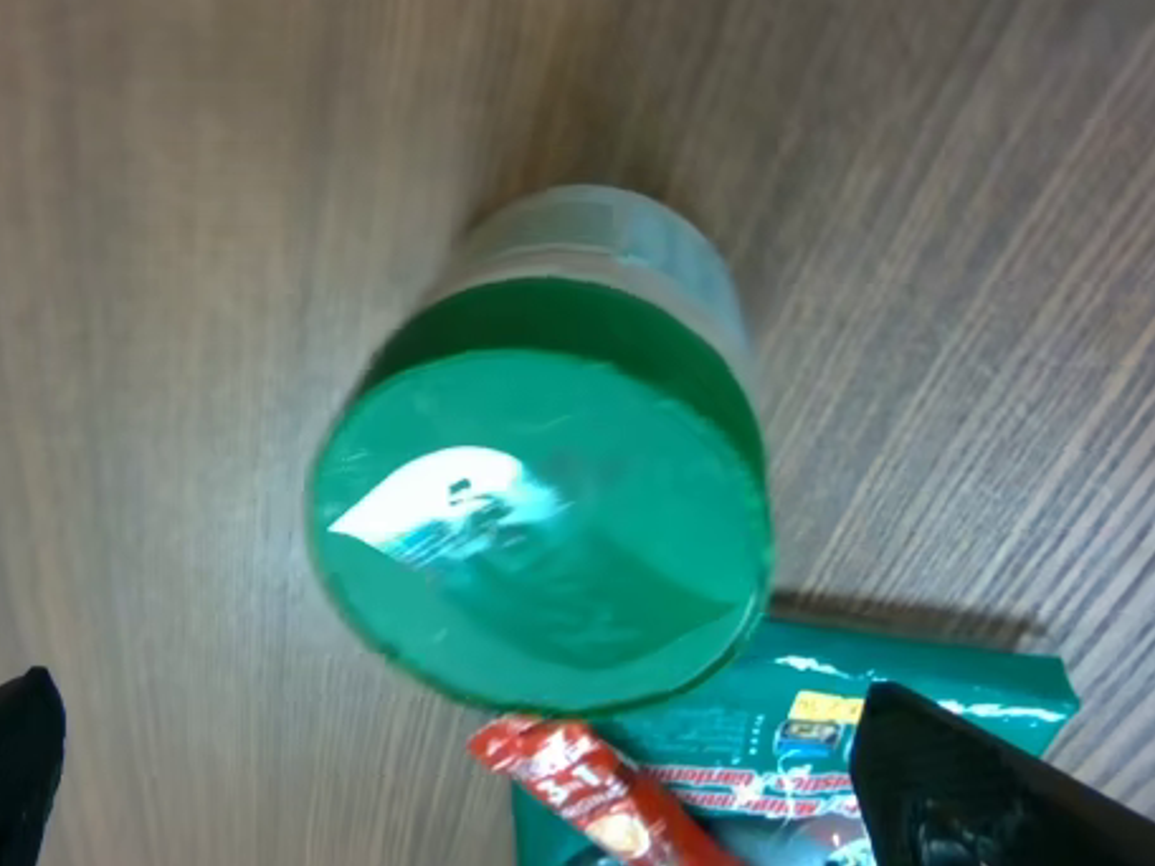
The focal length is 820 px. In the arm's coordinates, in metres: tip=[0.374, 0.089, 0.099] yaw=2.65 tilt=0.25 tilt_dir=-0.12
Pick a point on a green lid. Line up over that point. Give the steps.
Green lid: pixel (543, 517)
Where the gripper would land: (495, 594)
Gap right in the image ≈ 0.005 m
Gap up in the image ≈ 0.013 m
Image right, in the arm's axes = (cos(yaw), sin(yaw)) = (cos(2.65), sin(2.65)) = (-0.882, 0.472)
Image up, in the arm's axes = (-sin(yaw), cos(yaw)) = (-0.472, -0.882)
Move = gap right × image right + gap up × image up = 0.005 × (-0.882, 0.472) + 0.013 × (-0.472, -0.882) = (-0.011, -0.009) m
Goal = tip + move = (0.374, 0.089) + (-0.011, -0.009) = (0.363, 0.080) m
Distance to move = √((-0.011)² + (-0.009)²) = 0.014 m
Lined up before moving (within 0.02 m)? 0.014 < 0.02, so yes
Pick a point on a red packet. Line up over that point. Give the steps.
Red packet: pixel (604, 796)
Where the gripper would land: (495, 594)
Gap right in the image ≈ 0.020 m
Gap up in the image ≈ -0.123 m
Image right, in the arm's axes = (cos(yaw), sin(yaw)) = (cos(2.65), sin(2.65)) = (-0.882, 0.472)
Image up, in the arm's axes = (-sin(yaw), cos(yaw)) = (-0.472, -0.882)
Move = gap right × image right + gap up × image up = 0.020 × (-0.882, 0.472) + (-0.123) × (-0.472, -0.882) = (0.040, 0.118) m
Goal = tip + move = (0.374, 0.089) + (0.040, 0.118) = (0.414, 0.207) m
Distance to move = √(0.040² + 0.118²) = 0.125 m
Lined up before moving (within 0.02 m)? 0.125 ≥ 0.02, so no
